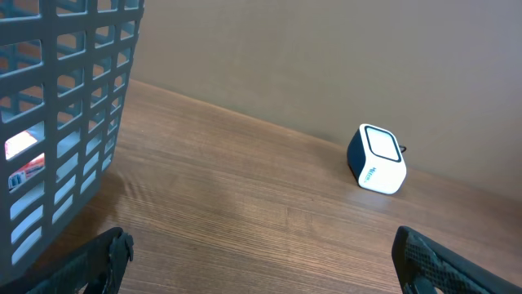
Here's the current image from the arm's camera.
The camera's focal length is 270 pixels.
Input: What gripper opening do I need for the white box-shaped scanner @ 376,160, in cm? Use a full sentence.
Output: Width-wise, the white box-shaped scanner @ 376,160 comes in at 11.9cm.
